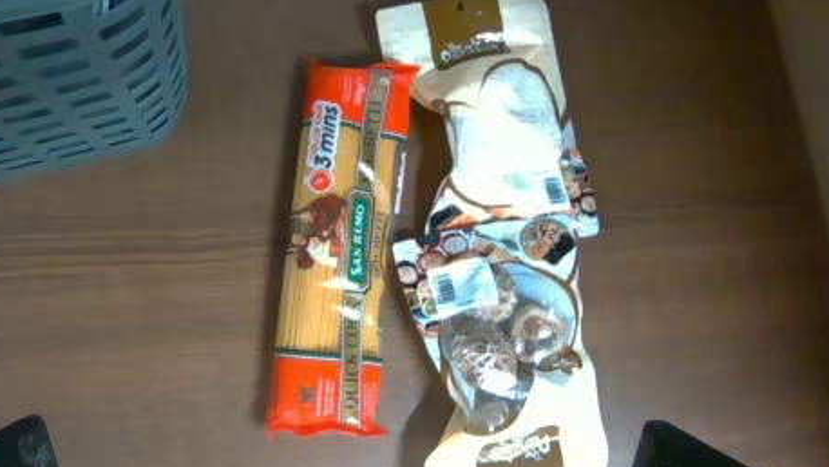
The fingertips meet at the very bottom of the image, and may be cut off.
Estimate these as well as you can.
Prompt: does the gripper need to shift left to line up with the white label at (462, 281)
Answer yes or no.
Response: No

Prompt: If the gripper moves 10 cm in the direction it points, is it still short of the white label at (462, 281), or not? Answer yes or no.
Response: Yes

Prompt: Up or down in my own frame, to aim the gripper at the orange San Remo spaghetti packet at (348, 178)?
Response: Down

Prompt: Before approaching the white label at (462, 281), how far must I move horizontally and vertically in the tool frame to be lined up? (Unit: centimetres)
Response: Right by 9.0 cm, then down by 15.6 cm

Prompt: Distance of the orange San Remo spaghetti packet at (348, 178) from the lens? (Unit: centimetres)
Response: Roughly 45.8 cm

